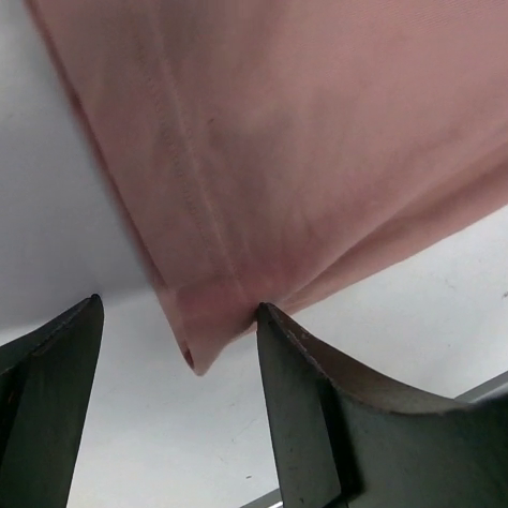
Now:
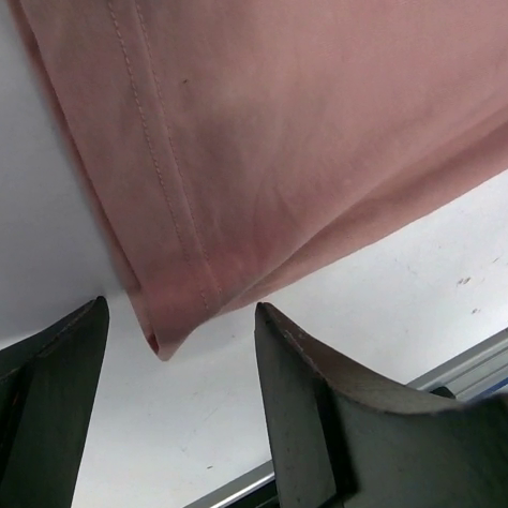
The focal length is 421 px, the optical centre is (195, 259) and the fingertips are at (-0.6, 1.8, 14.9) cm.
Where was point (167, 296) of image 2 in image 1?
[201, 313]
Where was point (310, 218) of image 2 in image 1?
[337, 238]
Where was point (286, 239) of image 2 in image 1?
[315, 258]
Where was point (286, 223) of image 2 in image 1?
[314, 243]
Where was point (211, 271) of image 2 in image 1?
[242, 290]
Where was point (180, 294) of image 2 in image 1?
[213, 311]
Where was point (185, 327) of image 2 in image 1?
[219, 342]
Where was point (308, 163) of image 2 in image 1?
[332, 187]
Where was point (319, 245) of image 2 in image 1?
[349, 263]
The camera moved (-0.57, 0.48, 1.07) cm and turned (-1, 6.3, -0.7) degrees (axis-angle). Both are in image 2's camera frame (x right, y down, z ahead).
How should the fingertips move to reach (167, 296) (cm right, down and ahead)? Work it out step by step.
Match in image 1: (201, 313)
Lens distortion: small
Without the rotation = (201, 313) rotated by (1, -6.3, 0.7) degrees = (154, 306)
Disparity in x = 154 - 167 = -13 px
Pixels from centre = 154 - 195 = -41 px
Depth = (focal length * move right - pixels from centre * move ahead) / disparity = (421 * (-0.57) - (-41) * 1.07) / (-13) = (-239.97 - (-43.87)) / (-13) = -196.1 / (-13) = 15.1 cm
Right of the camera = (x - centre x) * depth / focal length = (167 - 195) * 15.1 / 421 = -1.0 cm
Down from the camera = (y - centre y) * depth / focal length = (296 - 259) * 15.1 / 421 = 1.3 cm
From the fingertips = (right, down, depth) - fingertips = (-1.0, 1.3, 15.1) - (-0.6, 1.8, 14.9) = (-0.4, -0.5, 0.2) cm
Is that point where the fingertips would close? yes
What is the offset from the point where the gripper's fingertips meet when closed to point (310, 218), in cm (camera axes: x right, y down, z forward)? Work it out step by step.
Match in image 1: (337, 238)
Lens distortion: small
Without the rotation = (337, 238) rotated by (1, -6.3, 0.7) degrees = (287, 233)
Disparity in x = 287 - 310 = -23 px
Pixels from centre = 287 - 195 = 92 px
Depth = (focal length * move right - pixels from centre * move ahead) / disparity = (421 * (-0.57) - 92 * 1.07) / (-23) = (-239.97 - 98.44) / (-23) = -338.41 / (-23) = 14.7 cm
Right of the camera = (x - centre x) * depth / focal length = (310 - 195) * 14.7 / 421 = 4.0 cm
Down from the camera = (y - centre y) * depth / focal length = (218 - 259) * 14.7 / 421 = -1.4 cm
From the fingertips = (right, down, depth) - fingertips = (4.0, -1.4, 14.7) - (-0.6, 1.8, 14.9) = (4.6, -3.2, -0.2) cm
Is that point where the fingertips would close? no
